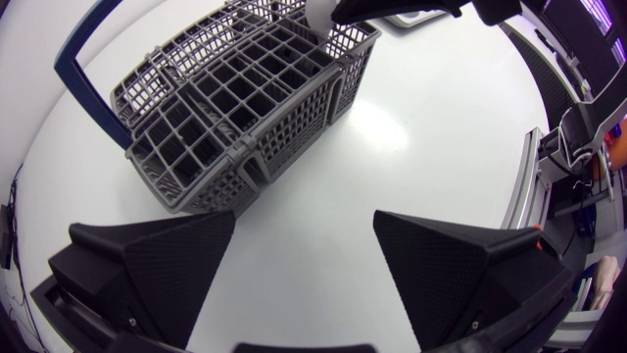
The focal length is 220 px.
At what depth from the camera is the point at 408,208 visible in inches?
9.14

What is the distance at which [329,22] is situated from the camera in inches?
5.89

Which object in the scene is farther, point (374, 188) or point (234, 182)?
point (374, 188)

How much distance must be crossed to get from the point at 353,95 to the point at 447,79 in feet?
0.674

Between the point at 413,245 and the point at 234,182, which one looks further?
the point at 234,182

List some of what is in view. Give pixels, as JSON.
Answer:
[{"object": "basket", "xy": [235, 108]}]

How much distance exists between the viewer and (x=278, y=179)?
0.242m

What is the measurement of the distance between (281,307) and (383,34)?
0.437m

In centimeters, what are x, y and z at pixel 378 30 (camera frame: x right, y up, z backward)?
(6.6, 11.4, -16.6)

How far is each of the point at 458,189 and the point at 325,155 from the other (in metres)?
0.185

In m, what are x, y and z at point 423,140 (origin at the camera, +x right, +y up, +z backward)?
(0.158, 0.025, -0.263)

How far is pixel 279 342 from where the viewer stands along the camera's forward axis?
0.177 meters

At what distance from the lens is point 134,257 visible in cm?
3.9

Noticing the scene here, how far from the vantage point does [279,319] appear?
0.617ft

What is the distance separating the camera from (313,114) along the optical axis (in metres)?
0.192

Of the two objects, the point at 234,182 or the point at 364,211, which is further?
the point at 364,211

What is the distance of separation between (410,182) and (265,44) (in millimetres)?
215

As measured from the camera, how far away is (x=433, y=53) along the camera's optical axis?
0.329 m
